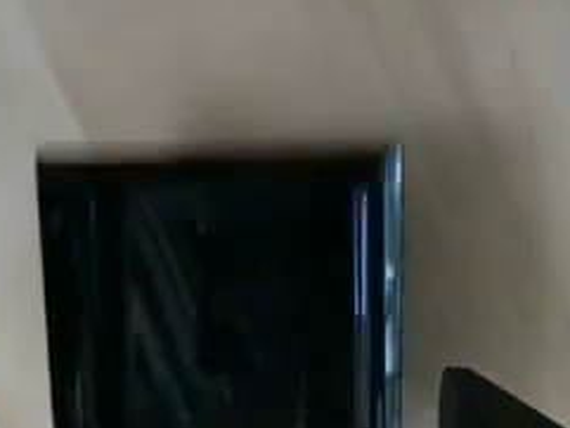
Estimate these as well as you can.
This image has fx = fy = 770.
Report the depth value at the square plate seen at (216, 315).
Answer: About 136 mm.
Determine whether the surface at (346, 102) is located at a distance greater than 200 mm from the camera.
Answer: no
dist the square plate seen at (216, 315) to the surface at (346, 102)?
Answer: 45 mm
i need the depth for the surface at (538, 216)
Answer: 133 mm from the camera.
